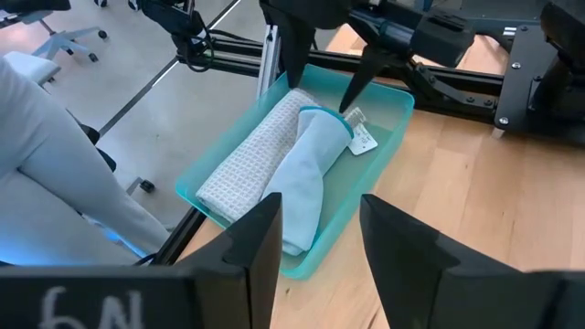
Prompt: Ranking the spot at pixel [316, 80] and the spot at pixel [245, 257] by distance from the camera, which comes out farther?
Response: spot at pixel [316, 80]

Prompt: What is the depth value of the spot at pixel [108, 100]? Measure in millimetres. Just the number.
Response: 2320

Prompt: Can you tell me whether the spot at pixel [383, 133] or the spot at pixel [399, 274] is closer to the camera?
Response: spot at pixel [399, 274]

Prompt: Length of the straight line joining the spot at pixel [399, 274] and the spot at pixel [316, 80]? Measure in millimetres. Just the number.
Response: 390

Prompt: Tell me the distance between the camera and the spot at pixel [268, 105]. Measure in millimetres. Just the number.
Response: 426

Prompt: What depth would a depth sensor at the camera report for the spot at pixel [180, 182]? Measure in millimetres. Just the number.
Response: 354

